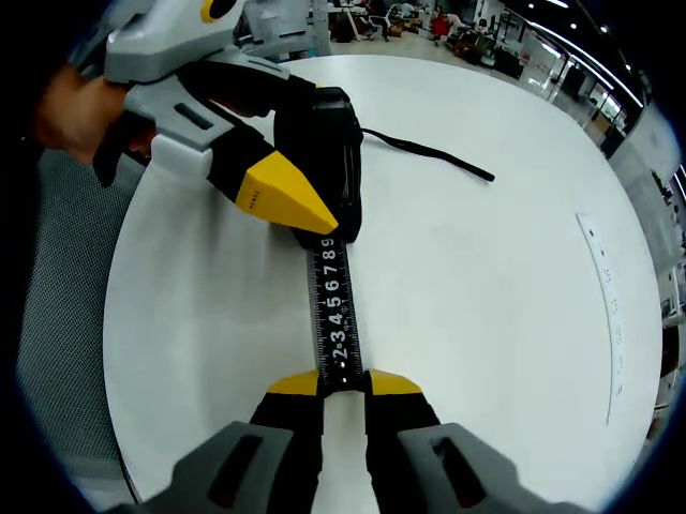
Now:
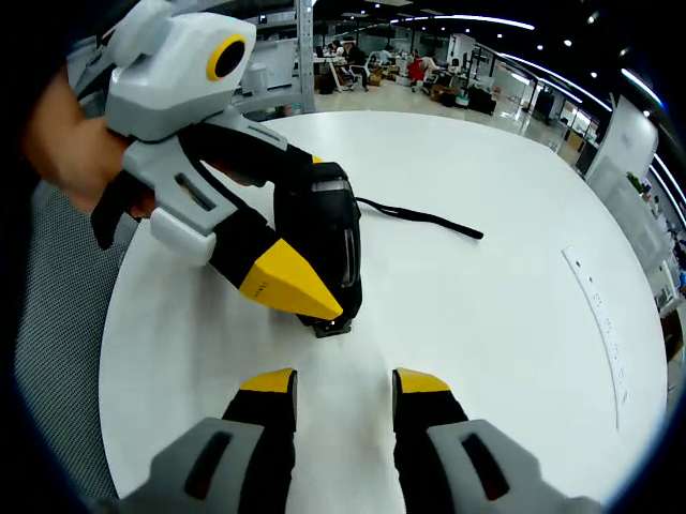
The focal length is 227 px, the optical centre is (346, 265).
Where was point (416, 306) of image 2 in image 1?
[418, 236]
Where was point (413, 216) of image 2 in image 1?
[421, 151]
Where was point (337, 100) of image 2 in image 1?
[354, 47]
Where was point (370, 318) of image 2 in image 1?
[368, 243]
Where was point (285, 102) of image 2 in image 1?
[299, 48]
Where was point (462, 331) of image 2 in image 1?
[464, 268]
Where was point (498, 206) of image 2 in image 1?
[513, 155]
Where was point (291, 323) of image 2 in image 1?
[290, 248]
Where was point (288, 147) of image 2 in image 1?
[290, 77]
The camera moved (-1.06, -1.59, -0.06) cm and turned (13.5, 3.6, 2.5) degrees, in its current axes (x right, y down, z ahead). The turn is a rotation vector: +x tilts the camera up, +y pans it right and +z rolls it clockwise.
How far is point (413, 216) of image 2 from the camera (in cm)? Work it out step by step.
Same point in image 1: (421, 151)
Lens distortion: too large to triangulate
Estimated depth ≈ 21.5 cm
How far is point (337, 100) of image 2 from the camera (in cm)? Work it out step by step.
Same point in image 1: (354, 47)
Lens distortion: too large to triangulate
Estimated depth ≈ 293.9 cm
